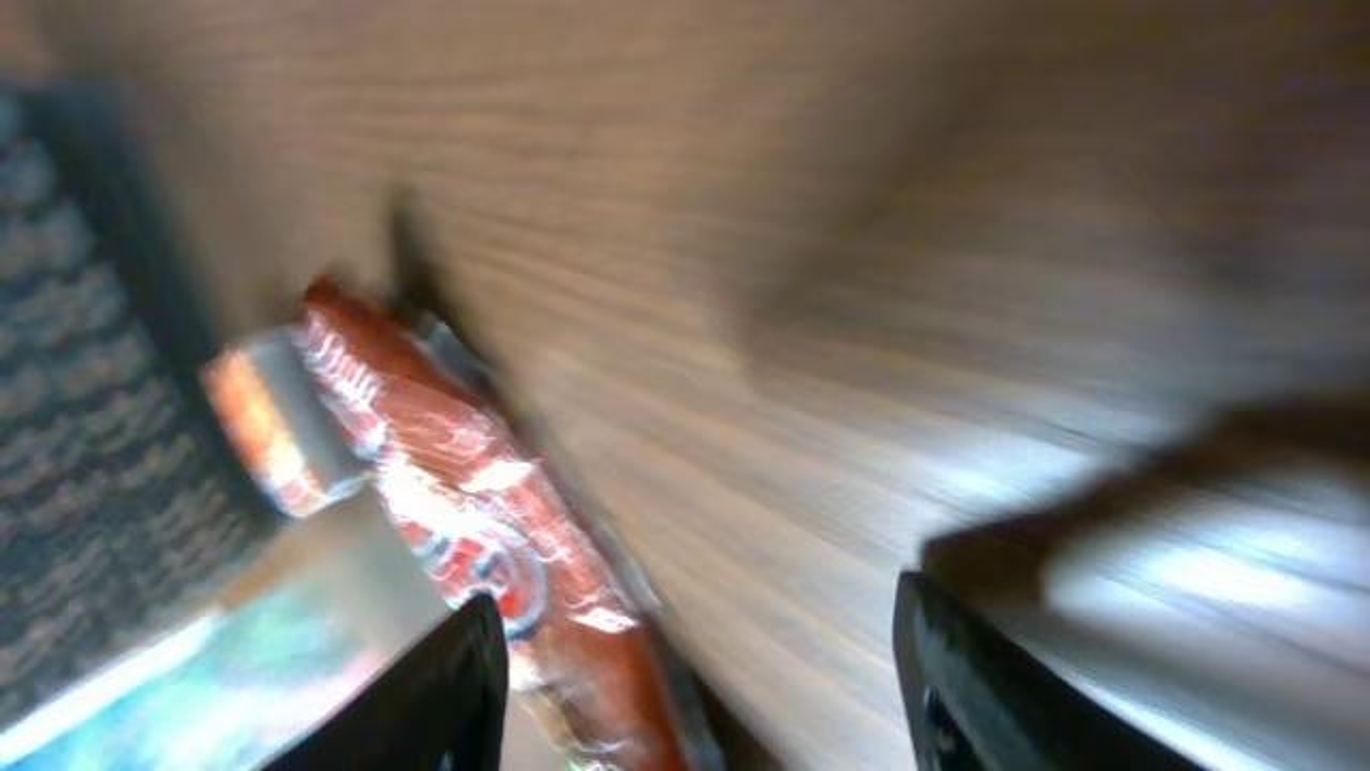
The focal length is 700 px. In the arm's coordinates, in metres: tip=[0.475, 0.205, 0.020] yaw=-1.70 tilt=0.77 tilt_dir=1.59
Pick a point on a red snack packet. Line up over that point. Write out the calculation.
Red snack packet: at (579, 611)
Spot straight below the gripper: (799, 534)
Error right in the image ~ -0.053 m
Error up in the image ~ -0.053 m
Image right, in the arm's axes = (cos(yaw), sin(yaw)) = (cos(-1.70), sin(-1.70)) = (-0.129, -0.992)
Image up, in the arm's axes = (-sin(yaw), cos(yaw)) = (0.992, -0.129)
Move = error right * image right + error up * image up = -0.053 * (-0.129, -0.992) + (-0.053) * (0.992, -0.129) = (-0.046, 0.059) m
Target = tip + move = (0.475, 0.205) + (-0.046, 0.059) = (0.429, 0.264) m
Length of the move = sqrt((-0.046)**2 + 0.059**2) = 0.075 m
Lined up already (within 0.02 m)? 0.075 >= 0.02, so no
